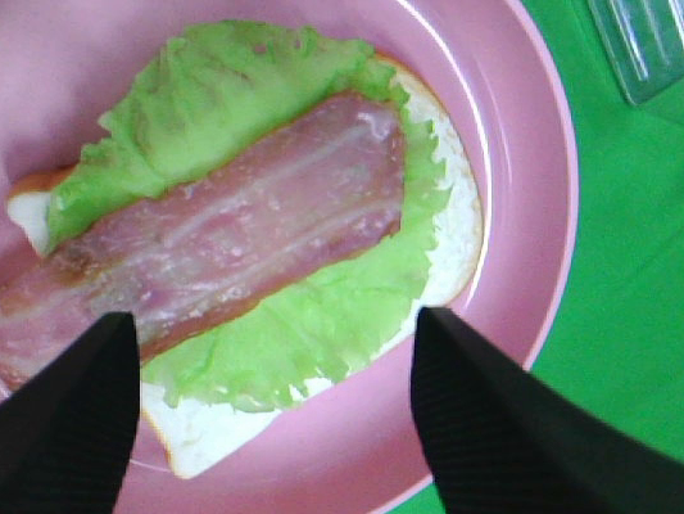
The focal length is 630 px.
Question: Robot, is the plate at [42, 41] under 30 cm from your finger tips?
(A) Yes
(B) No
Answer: A

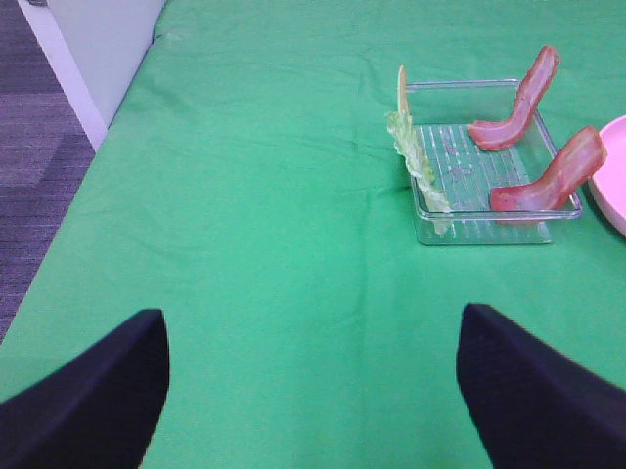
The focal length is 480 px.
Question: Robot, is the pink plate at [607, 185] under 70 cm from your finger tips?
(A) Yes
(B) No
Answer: A

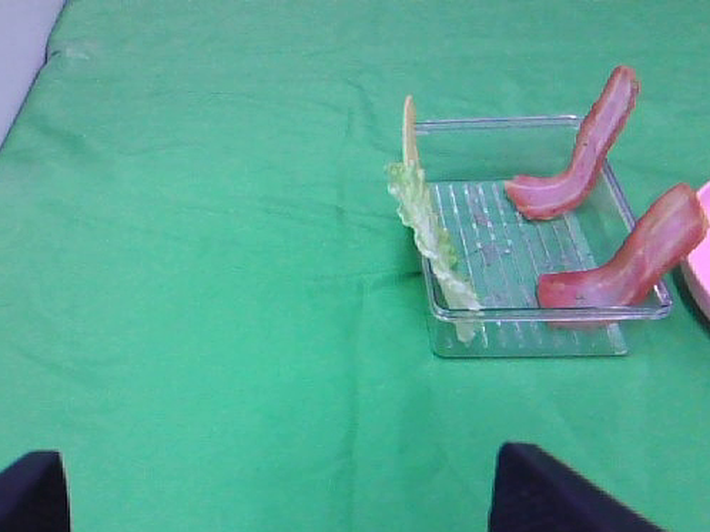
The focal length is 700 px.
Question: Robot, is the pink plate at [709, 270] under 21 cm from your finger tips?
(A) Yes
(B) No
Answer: B

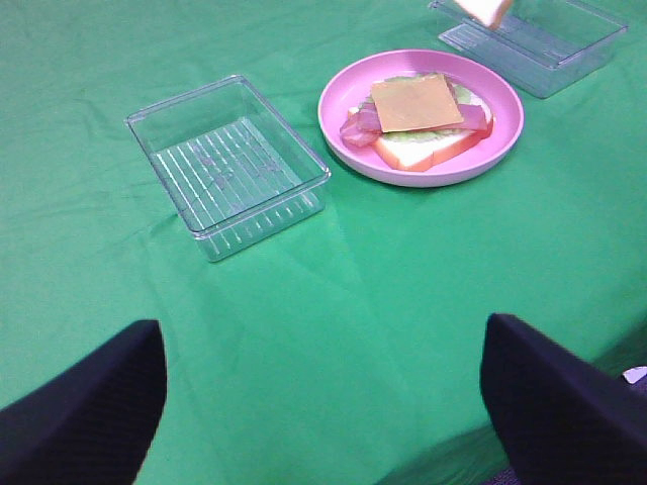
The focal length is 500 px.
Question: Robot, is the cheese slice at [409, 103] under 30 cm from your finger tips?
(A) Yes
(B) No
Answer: B

